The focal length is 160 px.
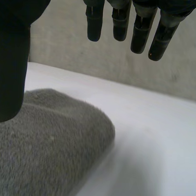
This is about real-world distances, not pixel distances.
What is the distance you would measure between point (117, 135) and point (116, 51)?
42.8 centimetres

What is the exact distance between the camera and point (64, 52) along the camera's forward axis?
0.813 metres

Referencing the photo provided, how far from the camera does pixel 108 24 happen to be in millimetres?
678

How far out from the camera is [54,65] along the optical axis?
0.864 m

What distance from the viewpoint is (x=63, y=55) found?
0.823 metres

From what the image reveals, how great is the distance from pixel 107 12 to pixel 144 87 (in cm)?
34.9

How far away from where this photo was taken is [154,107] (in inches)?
20.99

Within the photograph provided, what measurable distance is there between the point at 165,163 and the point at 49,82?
0.489m

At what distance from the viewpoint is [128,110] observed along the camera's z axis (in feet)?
1.641

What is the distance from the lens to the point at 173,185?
0.888 ft

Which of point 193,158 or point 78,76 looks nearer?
point 193,158

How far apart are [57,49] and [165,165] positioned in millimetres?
733

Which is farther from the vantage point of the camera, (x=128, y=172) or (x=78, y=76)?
(x=78, y=76)

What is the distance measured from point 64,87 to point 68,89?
20 millimetres

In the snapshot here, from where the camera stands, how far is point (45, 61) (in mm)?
888

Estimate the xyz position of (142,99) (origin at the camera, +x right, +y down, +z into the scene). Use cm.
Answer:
(15.8, 0.5, 58.7)

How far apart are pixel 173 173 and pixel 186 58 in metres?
0.440

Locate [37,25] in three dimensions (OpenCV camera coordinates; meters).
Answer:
(-0.326, -0.393, 0.845)

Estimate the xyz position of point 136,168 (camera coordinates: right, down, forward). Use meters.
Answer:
(0.069, 0.128, 0.296)

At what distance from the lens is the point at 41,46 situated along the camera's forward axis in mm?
872
